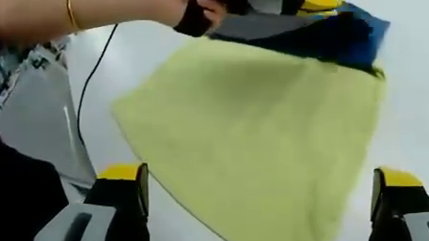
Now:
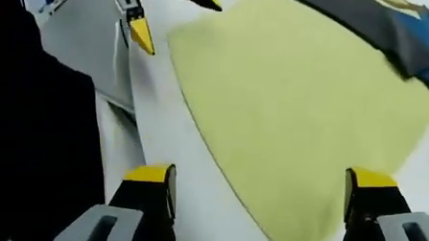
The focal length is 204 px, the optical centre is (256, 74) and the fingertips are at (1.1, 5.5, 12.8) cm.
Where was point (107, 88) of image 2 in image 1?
[70, 172]
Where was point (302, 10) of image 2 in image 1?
[228, 46]
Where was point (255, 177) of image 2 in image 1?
[233, 216]
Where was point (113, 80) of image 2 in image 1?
[74, 162]
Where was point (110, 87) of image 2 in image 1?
[73, 170]
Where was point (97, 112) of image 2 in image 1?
[68, 197]
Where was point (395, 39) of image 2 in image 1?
[322, 42]
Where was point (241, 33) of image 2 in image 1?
[178, 87]
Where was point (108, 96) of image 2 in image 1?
[74, 179]
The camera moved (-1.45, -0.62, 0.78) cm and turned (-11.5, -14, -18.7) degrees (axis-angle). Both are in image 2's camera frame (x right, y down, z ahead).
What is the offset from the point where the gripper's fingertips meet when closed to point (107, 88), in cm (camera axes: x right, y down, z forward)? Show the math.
Same point in image 1: (70, 172)
Lens distortion: too large to triangulate
Depth by eye: about 22.9 cm
Right of the camera: about -20.9 cm
Down from the camera: about 2.0 cm
Offset = (right, down, depth) - fingertips = (-20.9, 2.0, 22.9) - (1.1, 5.5, 12.8) = (-22.0, -3.5, 10.1) cm
Between the fingers? no
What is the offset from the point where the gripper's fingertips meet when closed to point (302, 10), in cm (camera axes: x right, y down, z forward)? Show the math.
Same point in image 1: (228, 46)
Lens distortion: small
Corrected for the turn = (228, 46) rotated by (11.5, 14, 18.7) degrees = (295, 3)
Disparity in x = 295 - 302 = -7 px, too small to triangulate
Depth by eye: about 32.2 cm
Right of the camera: about 7.7 cm
Down from the camera: about -10.7 cm
Offset = (right, down, depth) - fingertips = (7.7, -10.7, 32.2) - (1.1, 5.5, 12.8) = (6.6, -16.2, 19.4) cm
Between the fingers? no
